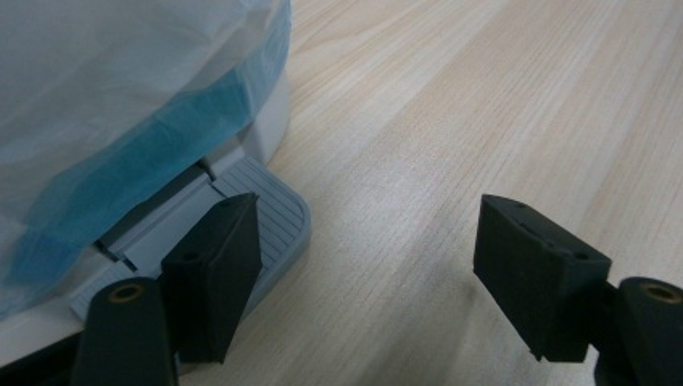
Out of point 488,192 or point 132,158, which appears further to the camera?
point 488,192

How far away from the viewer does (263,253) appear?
113mm

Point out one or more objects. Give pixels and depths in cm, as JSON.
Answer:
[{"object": "bag", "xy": [160, 151], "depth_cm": 9.4}, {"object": "grey ribbed pedal", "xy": [269, 209], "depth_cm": 11.8}]

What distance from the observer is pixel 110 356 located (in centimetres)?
5.0

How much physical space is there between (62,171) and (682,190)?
18.9 cm

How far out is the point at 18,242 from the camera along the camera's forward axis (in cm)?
6.8

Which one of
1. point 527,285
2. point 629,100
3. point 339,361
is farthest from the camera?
point 629,100

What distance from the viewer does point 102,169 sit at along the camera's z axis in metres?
0.082

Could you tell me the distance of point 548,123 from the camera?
5.95 inches

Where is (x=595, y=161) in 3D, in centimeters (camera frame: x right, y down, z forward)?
(10.1, -1.3, 13.9)

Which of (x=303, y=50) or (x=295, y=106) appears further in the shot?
(x=303, y=50)

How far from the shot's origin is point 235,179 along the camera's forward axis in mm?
122

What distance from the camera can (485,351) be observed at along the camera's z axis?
10.0 cm

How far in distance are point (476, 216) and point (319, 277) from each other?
0.060 meters

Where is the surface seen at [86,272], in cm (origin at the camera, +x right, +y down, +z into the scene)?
(-6.7, 2.1, 9.1)

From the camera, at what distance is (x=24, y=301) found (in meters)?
0.080

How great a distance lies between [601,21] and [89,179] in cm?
25.2

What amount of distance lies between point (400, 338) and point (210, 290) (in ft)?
0.204
